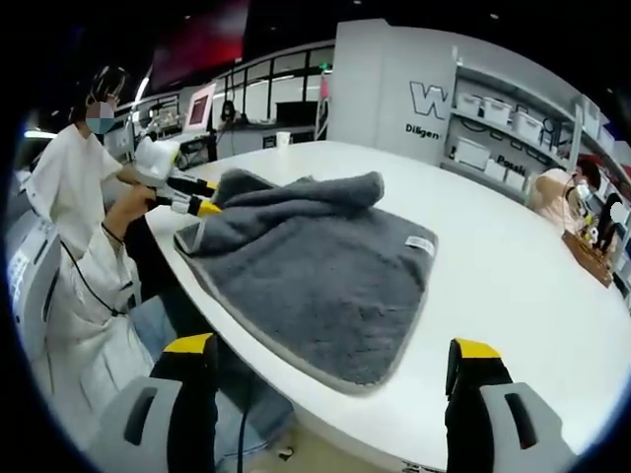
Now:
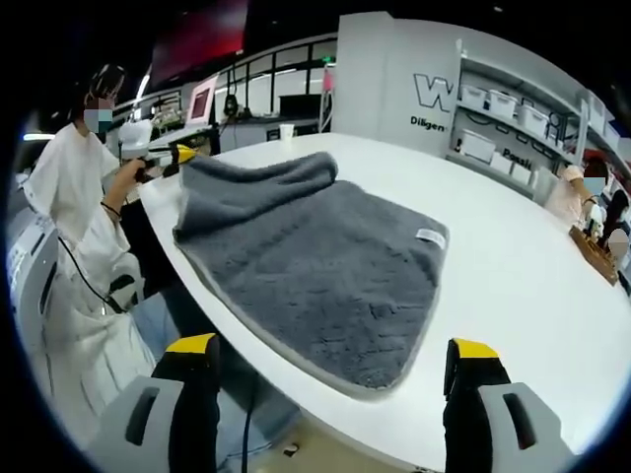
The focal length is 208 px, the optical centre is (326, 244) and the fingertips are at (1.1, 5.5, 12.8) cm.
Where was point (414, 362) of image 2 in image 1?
[401, 360]
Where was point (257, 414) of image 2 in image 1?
[253, 414]
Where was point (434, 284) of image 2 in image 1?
[421, 288]
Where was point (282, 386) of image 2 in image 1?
[276, 383]
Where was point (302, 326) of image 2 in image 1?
[296, 327]
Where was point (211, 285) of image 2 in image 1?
[210, 289]
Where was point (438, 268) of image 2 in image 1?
[426, 273]
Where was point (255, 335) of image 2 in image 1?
[252, 336]
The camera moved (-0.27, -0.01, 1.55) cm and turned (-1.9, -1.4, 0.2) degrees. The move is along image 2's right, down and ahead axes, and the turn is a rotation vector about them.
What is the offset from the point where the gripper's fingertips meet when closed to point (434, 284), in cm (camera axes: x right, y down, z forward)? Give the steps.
Same point in image 1: (421, 288)
Lens distortion: too large to triangulate
Estimated depth ≈ 22.3 cm
Right of the camera ≈ 13.0 cm
Down from the camera ≈ 4.8 cm
From the fingertips = (right, down, depth) - fingertips = (13.0, 4.8, 22.3) - (1.1, 5.5, 12.8) = (11.9, -0.7, 9.5) cm
If I closed now, would that point be between the fingertips? no
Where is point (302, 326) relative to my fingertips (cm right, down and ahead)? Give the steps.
Same point in image 1: (296, 327)
Lens distortion: small
Without the rotation = (296, 327) rotated by (1.9, 1.4, -0.2) degrees = (302, 319)
Parallax in y = 319 - 326 = -7 px, too small to triangulate
Estimated depth ≈ 17.7 cm
Right of the camera ≈ -2.2 cm
Down from the camera ≈ 7.5 cm
From the fingertips = (right, down, depth) - fingertips = (-2.2, 7.5, 17.7) - (1.1, 5.5, 12.8) = (-3.3, 2.0, 4.9) cm
If I closed now, would that point be between the fingertips? no
